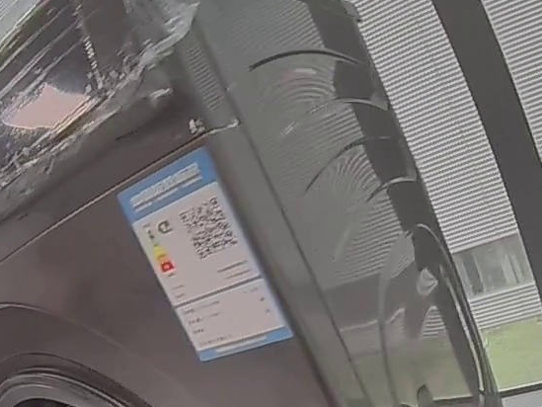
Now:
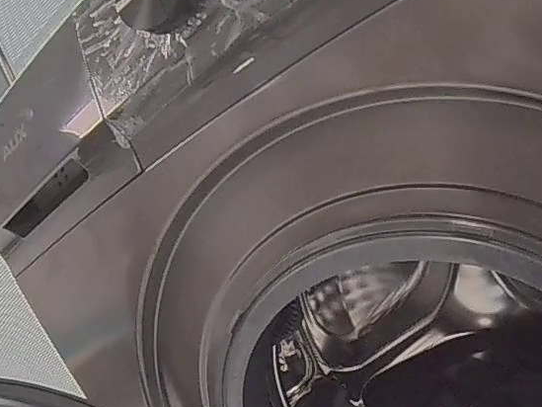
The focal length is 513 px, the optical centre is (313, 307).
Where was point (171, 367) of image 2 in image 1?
out of view
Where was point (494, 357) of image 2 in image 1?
out of view
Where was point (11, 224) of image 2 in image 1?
out of view
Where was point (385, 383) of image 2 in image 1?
out of view
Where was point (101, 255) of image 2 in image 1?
out of view
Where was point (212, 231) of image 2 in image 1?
out of view
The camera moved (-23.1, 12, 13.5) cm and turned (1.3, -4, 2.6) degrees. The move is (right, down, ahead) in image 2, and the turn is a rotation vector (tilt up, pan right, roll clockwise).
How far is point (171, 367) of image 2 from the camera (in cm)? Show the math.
In image 1: out of view, so can't triangulate
Depth by eye ~ 39.2 cm
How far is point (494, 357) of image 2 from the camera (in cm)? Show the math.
In image 1: out of view, so can't triangulate
Depth by eye ~ 55.2 cm
